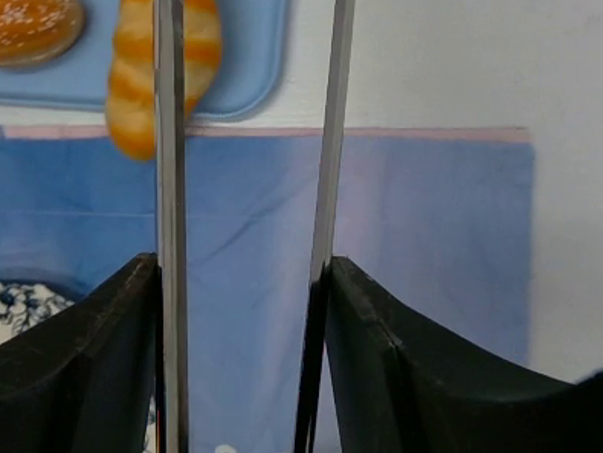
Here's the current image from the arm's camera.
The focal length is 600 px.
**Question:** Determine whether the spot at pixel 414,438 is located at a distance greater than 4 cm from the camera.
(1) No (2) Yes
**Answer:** (2)

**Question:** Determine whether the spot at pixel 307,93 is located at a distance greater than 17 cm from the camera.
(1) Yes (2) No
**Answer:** (1)

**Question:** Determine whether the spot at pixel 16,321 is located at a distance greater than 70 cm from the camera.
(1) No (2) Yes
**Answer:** (1)

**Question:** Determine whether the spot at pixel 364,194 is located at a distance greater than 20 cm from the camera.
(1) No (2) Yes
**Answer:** (2)

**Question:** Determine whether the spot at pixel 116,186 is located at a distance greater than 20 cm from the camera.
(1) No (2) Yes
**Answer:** (2)

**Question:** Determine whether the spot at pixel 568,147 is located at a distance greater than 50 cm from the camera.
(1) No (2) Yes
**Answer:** (1)

